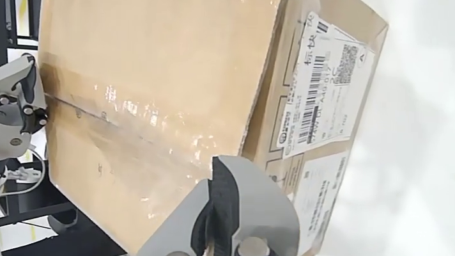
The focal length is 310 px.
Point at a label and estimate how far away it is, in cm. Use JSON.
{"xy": [330, 82], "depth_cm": 20.8}
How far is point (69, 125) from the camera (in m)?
0.315
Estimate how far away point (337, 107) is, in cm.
23.3
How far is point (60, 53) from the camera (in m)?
0.301
